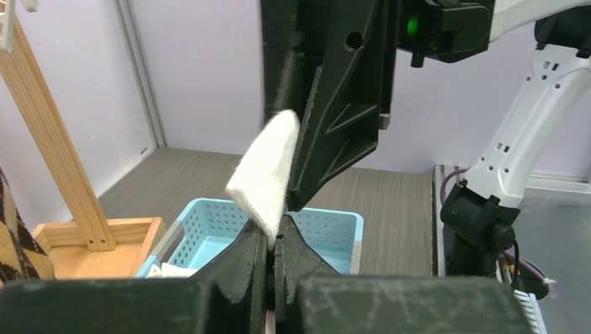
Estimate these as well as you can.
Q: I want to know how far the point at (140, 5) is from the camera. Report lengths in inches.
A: 33.0
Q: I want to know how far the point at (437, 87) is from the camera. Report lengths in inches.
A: 29.5
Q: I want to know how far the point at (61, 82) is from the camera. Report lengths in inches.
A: 27.9
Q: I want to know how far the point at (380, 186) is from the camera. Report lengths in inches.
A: 30.9
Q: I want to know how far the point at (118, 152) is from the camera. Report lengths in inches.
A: 34.7
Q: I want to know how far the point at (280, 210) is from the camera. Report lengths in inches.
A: 5.0
